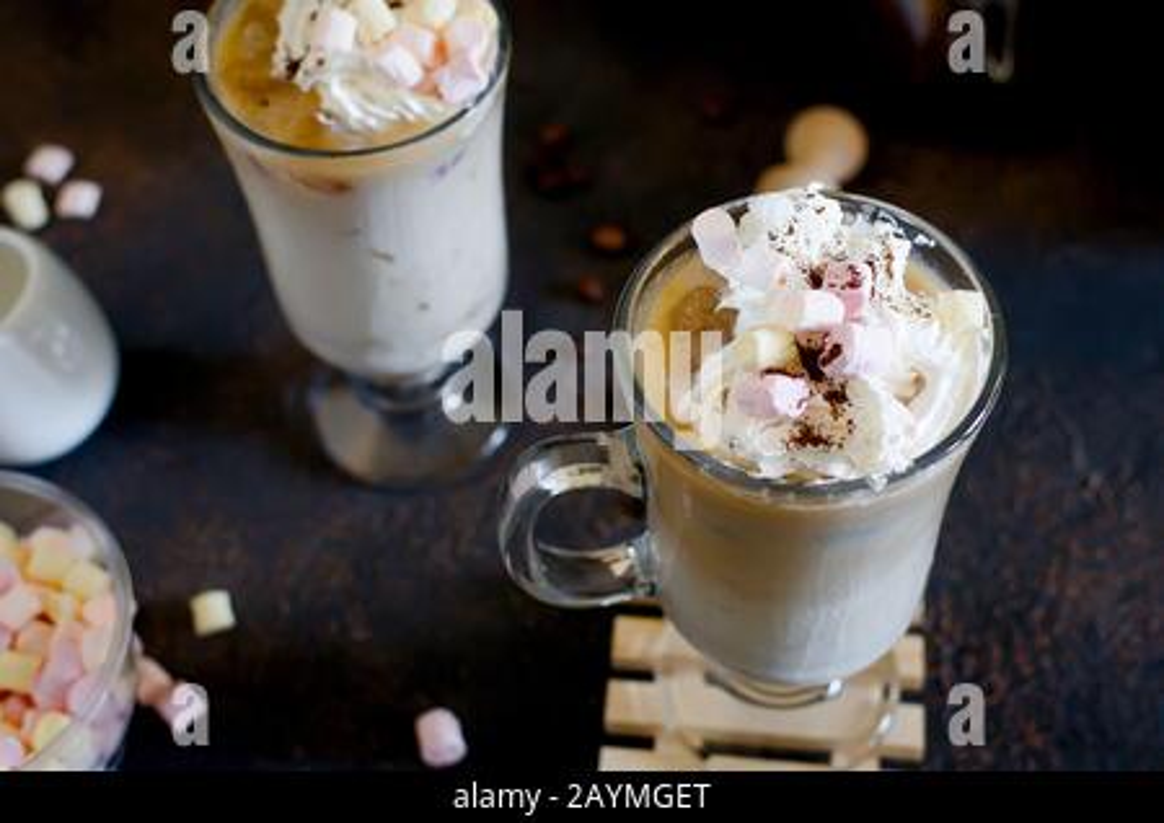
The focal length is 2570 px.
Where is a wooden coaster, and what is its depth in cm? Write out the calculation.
Location: (741, 718)
Endpoints: (606, 705), (924, 728)
Size in pixels = √((924 - 606)² + (728 - 705)²) = 319 px
Actual size ≈ 8.2 cm
Distance from the camera = focal length × actual size / size in pixels = 2570 × 8.2 / 319 = 66.1 cm
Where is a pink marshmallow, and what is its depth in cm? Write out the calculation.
Location: (854, 350)
Endpoints: (818, 358), (891, 345)
Size in pixels = √((891 - 818)² + (358 - 345)²) = 74 px
Actual size ≈ 1.5 cm
Distance from the camera = focal length × actual size / size in pixels = 2570 × 1.5 / 74 = 52.1 cm
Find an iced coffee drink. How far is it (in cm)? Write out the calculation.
Location: (782, 433)
Endpoints: (673, 625), (901, 210)
Size in pixels = √((901 - 673)² + (625 - 210)²) = 474 px
Actual size ≈ 10.0 cm
Distance from the camera = focal length × actual size / size in pixels = 2570 × 10.0 / 474 = 54.2 cm
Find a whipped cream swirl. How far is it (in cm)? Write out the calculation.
Location: (829, 345)
Endpoints: (702, 216), (929, 446)
Size in pixels = √((929 - 702)² + (446 - 216)²) = 323 px
Actual size ≈ 6.7 cm
Distance from the camera = focal length × actual size / size in pixels = 2570 × 6.7 / 323 = 53.3 cm
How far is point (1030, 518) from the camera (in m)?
0.689
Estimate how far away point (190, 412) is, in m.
0.730
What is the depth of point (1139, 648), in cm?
66.2
